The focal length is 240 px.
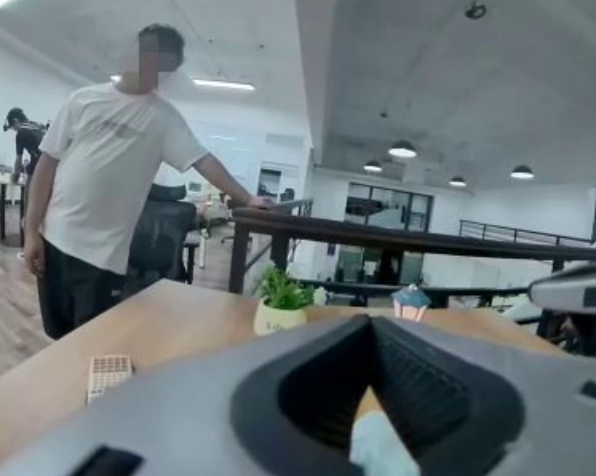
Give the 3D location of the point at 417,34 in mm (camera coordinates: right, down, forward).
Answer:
(1387, -2614, 2112)

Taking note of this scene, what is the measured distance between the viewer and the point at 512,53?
65.84 inches

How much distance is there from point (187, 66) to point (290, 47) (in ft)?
8.373

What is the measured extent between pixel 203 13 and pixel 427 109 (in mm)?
4353

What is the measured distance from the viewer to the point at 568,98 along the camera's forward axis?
1780 mm

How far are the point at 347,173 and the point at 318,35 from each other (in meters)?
6.269

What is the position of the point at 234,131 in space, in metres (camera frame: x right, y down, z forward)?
(-1.506, -2.287, 5.126)

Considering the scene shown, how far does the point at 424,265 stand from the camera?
25.533 ft

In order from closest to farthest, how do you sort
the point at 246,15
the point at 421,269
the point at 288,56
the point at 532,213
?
the point at 246,15, the point at 288,56, the point at 532,213, the point at 421,269

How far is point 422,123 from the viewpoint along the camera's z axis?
436.1cm

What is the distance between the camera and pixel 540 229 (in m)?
4.120

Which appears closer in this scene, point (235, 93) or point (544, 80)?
point (544, 80)

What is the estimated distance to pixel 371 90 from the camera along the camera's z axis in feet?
12.441

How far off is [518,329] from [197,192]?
5.134m

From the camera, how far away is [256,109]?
507.0 centimetres

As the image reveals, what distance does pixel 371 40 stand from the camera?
255.8 centimetres

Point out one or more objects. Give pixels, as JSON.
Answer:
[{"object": "person", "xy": [103, 197]}, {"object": "pouch", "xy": [387, 473]}]

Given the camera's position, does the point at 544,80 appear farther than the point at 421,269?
No
